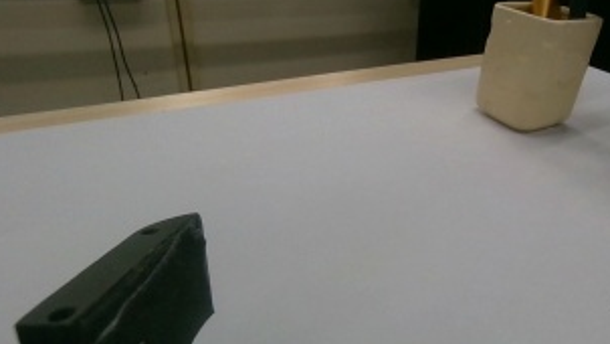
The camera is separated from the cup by 39.2 cm.
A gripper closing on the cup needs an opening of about 9.7 cm.
